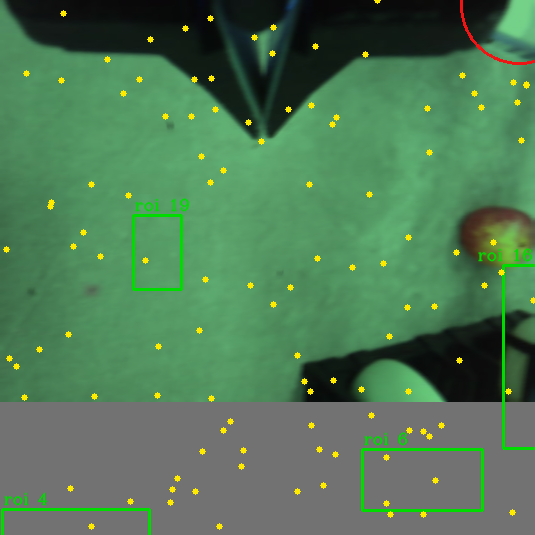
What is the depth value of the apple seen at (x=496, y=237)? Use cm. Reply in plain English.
Estimated at 42.2cm.
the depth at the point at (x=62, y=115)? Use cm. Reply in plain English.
It's 24.8cm away.
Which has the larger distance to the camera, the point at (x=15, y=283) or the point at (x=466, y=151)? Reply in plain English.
It's the point at (x=466, y=151).
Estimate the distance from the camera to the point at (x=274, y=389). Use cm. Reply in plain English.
I'd say 36.4cm.
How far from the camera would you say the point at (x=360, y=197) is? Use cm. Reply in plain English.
Estimated at 38.3cm.
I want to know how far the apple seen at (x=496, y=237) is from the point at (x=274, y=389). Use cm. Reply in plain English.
29.2cm
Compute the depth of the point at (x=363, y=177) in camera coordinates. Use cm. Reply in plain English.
About 38.1cm.
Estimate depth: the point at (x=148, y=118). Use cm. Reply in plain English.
About 27.4cm from the camera.
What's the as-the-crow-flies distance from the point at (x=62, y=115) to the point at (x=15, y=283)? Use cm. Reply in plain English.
~11.4cm
